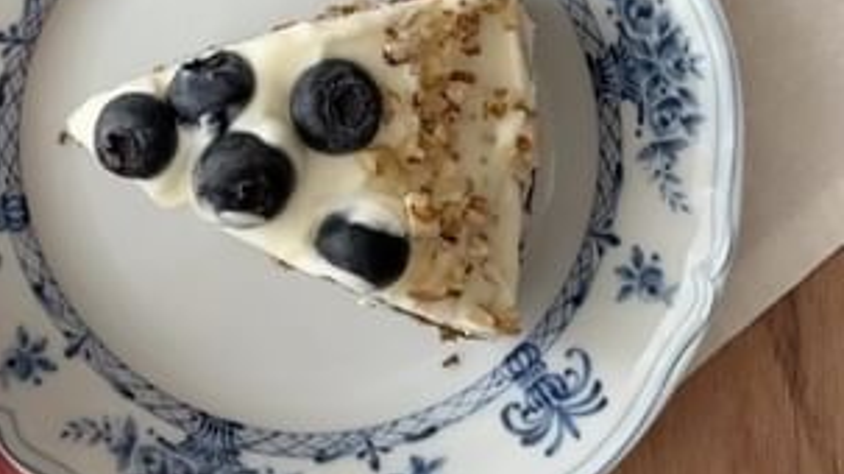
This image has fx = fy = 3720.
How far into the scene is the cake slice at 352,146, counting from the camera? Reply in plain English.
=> Along the camera's viewing axis, the cake slice at 352,146 is 81.8 centimetres out.
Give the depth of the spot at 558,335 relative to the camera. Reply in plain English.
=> The z-distance from the camera to the spot at 558,335 is 83.9 centimetres.
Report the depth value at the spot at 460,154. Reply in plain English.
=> Along the camera's viewing axis, the spot at 460,154 is 82.4 centimetres out.
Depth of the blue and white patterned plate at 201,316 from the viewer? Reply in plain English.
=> The z-distance from the camera to the blue and white patterned plate at 201,316 is 85.7 centimetres.
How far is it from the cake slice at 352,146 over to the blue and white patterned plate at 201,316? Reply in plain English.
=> In the real scene, the cake slice at 352,146 and the blue and white patterned plate at 201,316 are separated by 6.7 centimetres, point to point.
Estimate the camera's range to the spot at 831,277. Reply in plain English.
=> The camera depth at the spot at 831,277 is 84.2 centimetres.
